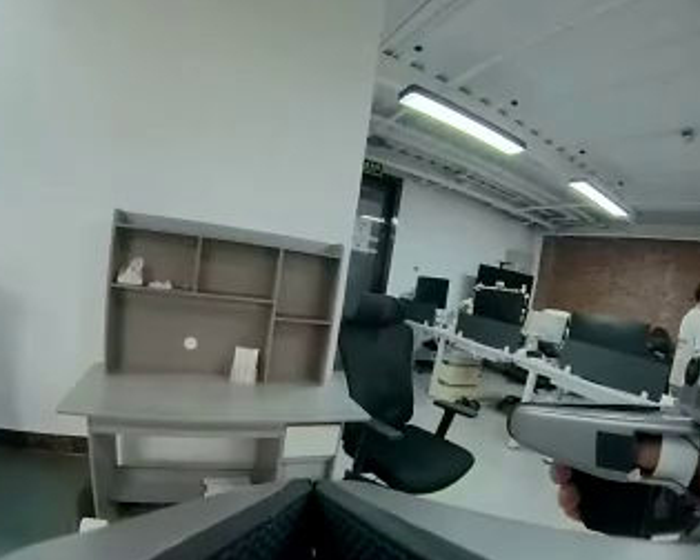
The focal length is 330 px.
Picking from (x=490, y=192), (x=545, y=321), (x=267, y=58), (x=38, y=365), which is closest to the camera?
(x=38, y=365)

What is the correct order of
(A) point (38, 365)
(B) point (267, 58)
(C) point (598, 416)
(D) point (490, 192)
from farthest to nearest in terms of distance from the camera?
(D) point (490, 192), (B) point (267, 58), (A) point (38, 365), (C) point (598, 416)

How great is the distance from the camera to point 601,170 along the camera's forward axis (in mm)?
3468

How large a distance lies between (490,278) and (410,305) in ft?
5.284

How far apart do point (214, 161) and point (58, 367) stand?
1.047m

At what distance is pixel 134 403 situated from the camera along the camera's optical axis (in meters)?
0.860

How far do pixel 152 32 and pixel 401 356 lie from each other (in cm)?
193.2

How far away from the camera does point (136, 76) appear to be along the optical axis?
3.518 ft

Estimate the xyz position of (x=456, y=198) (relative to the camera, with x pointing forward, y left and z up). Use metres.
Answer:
(4.990, -1.618, 1.241)

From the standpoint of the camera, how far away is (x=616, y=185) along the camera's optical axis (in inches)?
146.97

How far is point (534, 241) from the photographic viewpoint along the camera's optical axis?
5.731 meters

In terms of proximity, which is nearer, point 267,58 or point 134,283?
point 134,283

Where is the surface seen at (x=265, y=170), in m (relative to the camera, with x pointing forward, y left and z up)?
(1.331, 0.342, 0.459)

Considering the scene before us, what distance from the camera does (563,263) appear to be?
5.324 meters

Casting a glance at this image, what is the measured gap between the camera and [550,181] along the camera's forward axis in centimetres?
409.6

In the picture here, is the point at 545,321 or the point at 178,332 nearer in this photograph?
the point at 178,332

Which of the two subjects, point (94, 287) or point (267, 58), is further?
point (267, 58)

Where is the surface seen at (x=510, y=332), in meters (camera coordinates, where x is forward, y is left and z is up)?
(2.843, -1.435, -0.445)

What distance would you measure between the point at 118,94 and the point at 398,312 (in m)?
1.655

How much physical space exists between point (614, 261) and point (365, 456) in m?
5.337

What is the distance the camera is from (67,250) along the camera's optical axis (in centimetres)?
101.9

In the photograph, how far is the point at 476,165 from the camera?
152.35 inches

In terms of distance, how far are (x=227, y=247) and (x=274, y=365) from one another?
1.802ft
